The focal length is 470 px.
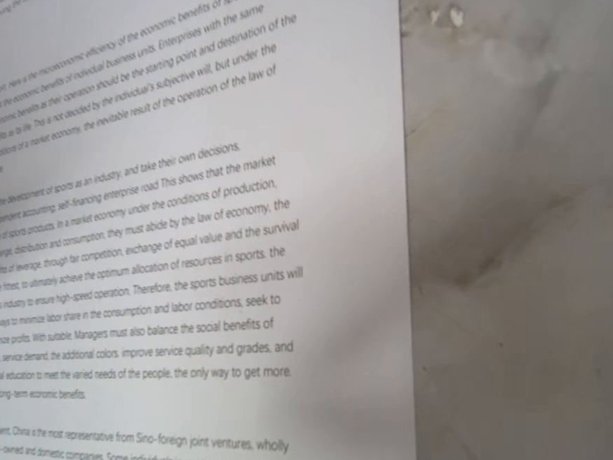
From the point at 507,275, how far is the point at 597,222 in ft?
0.071

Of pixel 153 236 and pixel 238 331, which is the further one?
pixel 153 236

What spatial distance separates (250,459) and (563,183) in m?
0.105

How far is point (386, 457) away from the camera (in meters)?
0.108

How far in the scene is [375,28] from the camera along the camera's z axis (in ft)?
0.430

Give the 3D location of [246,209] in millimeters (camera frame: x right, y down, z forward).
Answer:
(-16, -5, 143)

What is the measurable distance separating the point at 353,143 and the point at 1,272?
153mm

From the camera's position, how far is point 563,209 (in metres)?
0.098

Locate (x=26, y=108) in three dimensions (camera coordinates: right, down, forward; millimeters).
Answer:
(-105, -41, 208)

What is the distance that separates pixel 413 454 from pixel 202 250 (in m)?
0.084

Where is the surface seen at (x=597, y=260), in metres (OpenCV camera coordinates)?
(0.063, 0.006, 0.092)

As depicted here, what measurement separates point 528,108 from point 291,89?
0.218 ft

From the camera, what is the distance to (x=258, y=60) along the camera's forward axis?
150 mm

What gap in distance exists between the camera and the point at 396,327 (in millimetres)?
113

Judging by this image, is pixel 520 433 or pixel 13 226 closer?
pixel 520 433

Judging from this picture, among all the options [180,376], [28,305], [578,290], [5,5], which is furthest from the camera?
[5,5]

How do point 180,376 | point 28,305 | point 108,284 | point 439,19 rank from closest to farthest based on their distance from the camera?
point 439,19 < point 180,376 < point 108,284 < point 28,305

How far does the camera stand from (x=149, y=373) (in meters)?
0.153

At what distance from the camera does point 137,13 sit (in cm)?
18.2

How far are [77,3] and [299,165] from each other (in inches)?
4.70

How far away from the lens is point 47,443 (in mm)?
173

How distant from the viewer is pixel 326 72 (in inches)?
5.38

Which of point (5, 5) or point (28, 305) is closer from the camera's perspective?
point (28, 305)
